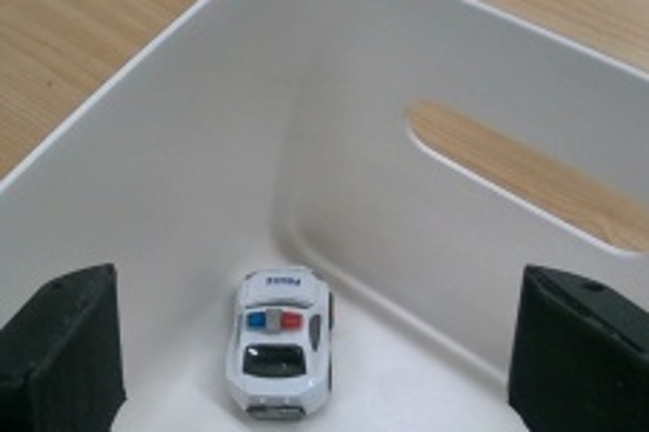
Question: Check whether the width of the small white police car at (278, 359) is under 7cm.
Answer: yes

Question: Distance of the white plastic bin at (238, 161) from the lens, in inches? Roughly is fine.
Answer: Close to 9in.

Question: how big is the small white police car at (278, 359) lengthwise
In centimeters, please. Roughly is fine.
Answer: 6cm.

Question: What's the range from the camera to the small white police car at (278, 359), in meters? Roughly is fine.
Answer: 0.24m from the camera.

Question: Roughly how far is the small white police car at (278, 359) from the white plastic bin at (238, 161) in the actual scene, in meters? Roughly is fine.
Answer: 0.08m

